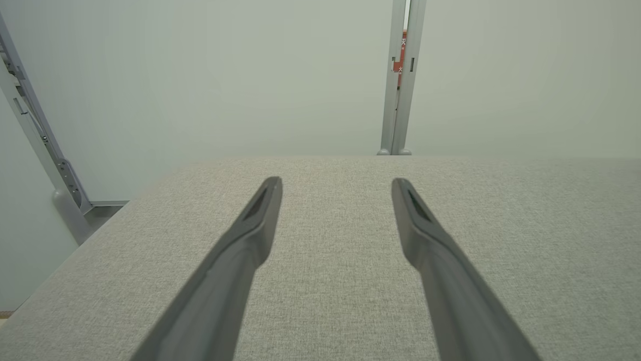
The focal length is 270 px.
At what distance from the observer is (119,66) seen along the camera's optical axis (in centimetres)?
68.5

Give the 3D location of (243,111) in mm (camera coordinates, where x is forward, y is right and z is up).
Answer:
(745, -214, 194)

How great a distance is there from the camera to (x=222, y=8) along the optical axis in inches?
24.32

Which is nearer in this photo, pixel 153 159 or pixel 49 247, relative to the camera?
pixel 49 247

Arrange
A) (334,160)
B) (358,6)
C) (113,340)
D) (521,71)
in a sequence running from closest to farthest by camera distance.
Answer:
1. (113,340)
2. (334,160)
3. (358,6)
4. (521,71)

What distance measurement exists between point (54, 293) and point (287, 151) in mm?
607

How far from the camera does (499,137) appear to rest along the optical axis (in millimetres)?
764

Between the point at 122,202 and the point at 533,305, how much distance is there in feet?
3.572

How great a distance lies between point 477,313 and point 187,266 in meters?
0.273

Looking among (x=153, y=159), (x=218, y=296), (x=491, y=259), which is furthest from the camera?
(x=153, y=159)

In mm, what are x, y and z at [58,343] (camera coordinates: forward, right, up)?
(207, -208, -130)

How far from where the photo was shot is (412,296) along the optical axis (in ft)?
0.734

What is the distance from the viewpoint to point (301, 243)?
0.280m

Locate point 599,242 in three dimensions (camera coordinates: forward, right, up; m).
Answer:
(0.261, 0.296, -0.066)

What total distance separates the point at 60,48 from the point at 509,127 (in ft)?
4.098

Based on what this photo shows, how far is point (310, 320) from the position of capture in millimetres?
213

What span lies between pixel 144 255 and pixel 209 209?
0.282 ft

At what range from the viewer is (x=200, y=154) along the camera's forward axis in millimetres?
811

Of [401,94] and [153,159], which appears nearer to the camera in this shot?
[401,94]

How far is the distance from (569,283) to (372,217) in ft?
0.622

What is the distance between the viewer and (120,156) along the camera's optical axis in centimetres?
81.7

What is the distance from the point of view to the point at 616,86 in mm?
678
